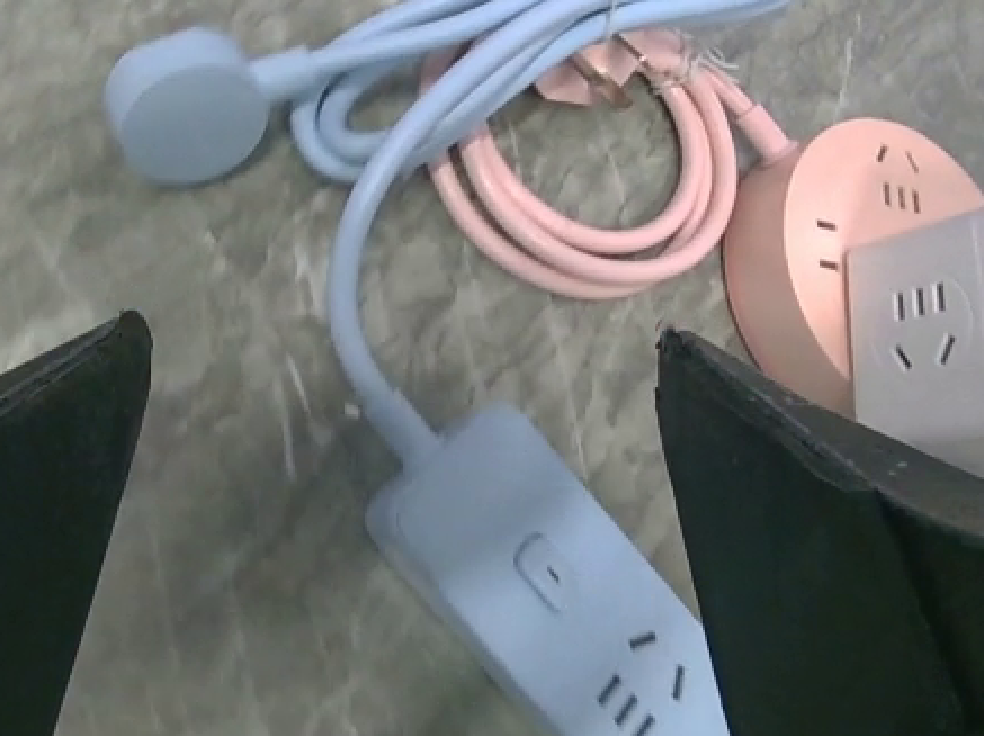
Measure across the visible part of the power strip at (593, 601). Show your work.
Real size ≈ 4.5 cm
Edge pixels: (500, 681), (644, 559)
Size in pixels = √((644 - 500)² + (681 - 559)²) = 189 px
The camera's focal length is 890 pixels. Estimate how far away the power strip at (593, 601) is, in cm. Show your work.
Depth = focal length · real size / size in pixels = 890 · 4.5 / 189 = 21.2 cm
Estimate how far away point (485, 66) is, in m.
0.214
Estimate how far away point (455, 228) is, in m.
0.253
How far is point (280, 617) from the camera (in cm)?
20.7
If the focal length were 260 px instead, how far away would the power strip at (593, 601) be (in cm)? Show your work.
Depth = focal length · real size / size in pixels = 260 · 4.5 / 189 = 6.2 cm
